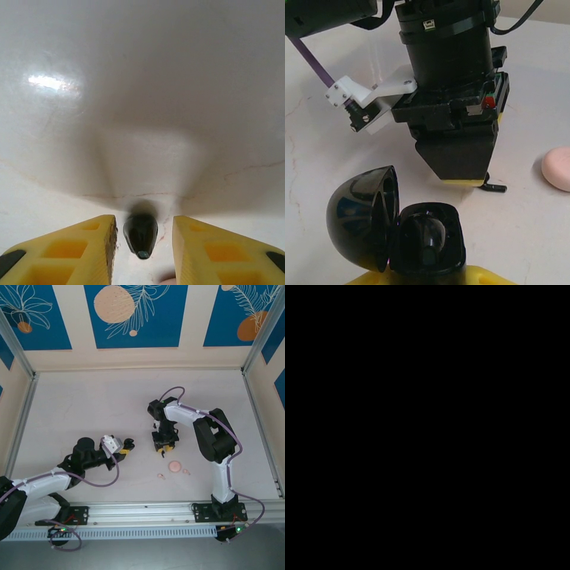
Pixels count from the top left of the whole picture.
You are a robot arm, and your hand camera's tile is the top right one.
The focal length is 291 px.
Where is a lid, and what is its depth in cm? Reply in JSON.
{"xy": [363, 217], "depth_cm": 7.6}
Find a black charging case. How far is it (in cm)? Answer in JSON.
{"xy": [427, 280], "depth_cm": 7.1}
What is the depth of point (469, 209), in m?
0.253
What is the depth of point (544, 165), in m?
0.268
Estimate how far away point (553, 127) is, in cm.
32.8
